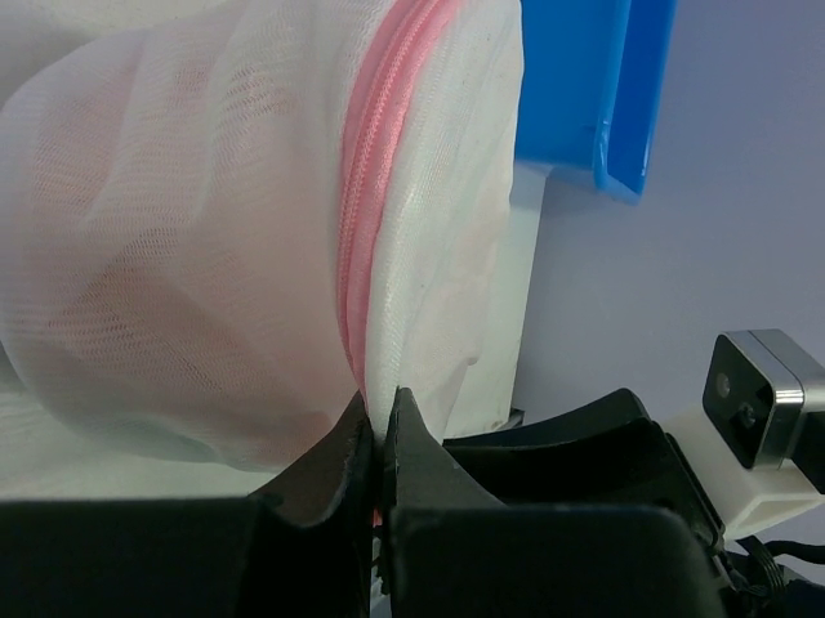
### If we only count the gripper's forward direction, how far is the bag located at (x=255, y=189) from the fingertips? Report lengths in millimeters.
approx. 29 millimeters

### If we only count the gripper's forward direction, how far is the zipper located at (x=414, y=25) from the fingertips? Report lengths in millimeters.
approx. 34 millimeters

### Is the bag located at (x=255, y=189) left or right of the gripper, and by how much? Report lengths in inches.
left: 1.3 inches

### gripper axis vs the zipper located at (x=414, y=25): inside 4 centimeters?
no

